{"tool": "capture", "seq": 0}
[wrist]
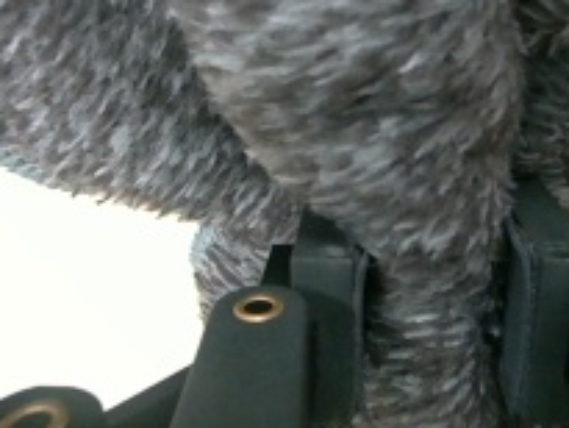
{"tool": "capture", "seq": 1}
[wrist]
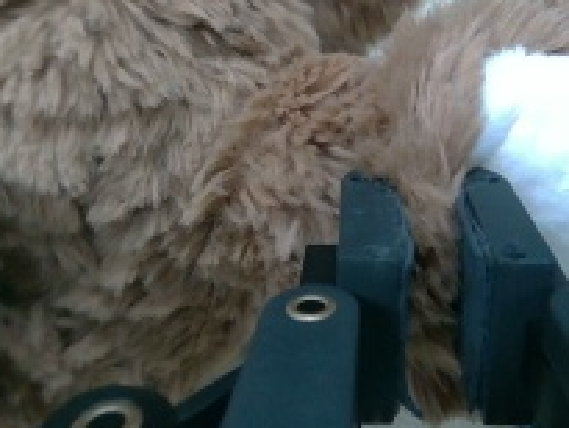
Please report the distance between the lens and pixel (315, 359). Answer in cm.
6.4 cm
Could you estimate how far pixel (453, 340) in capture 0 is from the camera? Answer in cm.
8.4 cm
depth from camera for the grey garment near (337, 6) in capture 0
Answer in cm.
6.4 cm
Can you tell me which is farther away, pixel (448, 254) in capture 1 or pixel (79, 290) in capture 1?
Pixel (79, 290) in capture 1
